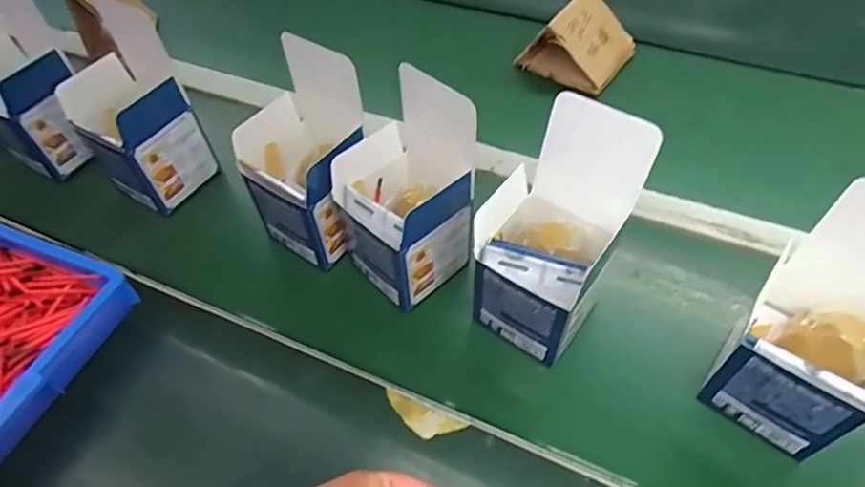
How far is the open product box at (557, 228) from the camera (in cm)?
42.6
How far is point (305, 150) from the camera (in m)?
0.441
